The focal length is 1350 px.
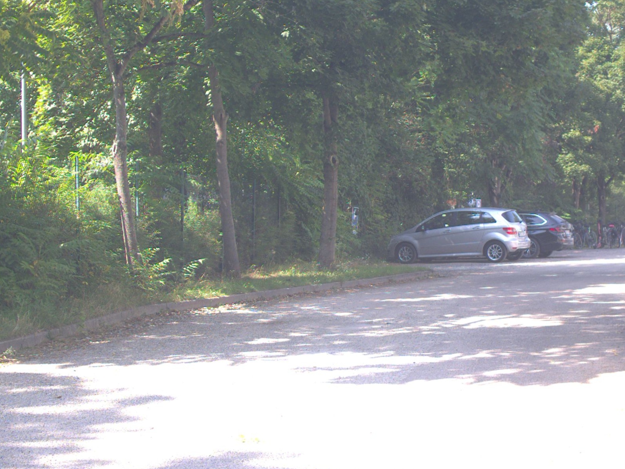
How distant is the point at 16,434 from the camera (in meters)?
9.32

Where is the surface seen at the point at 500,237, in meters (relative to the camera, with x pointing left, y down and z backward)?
(-5.40, 0.09, -38.99)

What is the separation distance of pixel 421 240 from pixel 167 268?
21.7 meters

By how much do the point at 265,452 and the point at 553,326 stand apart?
8109 millimetres

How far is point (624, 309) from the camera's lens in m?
18.3

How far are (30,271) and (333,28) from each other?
366 inches

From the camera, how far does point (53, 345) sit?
1443 centimetres

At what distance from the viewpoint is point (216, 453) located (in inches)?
339

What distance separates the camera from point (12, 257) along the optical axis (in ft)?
52.9

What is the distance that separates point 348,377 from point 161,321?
18.9ft

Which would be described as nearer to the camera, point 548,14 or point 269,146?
point 548,14

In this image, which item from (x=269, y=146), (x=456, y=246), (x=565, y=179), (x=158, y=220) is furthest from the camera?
(x=565, y=179)

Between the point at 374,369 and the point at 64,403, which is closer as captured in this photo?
the point at 64,403

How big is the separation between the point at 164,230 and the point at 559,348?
10147mm

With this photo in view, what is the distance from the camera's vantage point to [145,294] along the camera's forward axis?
60.3 feet

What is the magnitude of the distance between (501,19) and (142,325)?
12.0 m

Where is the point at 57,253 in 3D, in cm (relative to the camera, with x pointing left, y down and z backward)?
(294, 21, -1560)

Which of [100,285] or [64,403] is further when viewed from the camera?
[100,285]

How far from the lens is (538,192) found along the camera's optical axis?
56.9 metres

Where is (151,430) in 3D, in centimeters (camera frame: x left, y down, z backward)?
(112, 135, -940)

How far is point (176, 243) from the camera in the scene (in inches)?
911

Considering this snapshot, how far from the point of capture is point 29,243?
1567cm

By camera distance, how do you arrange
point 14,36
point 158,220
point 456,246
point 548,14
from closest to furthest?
point 14,36
point 158,220
point 548,14
point 456,246
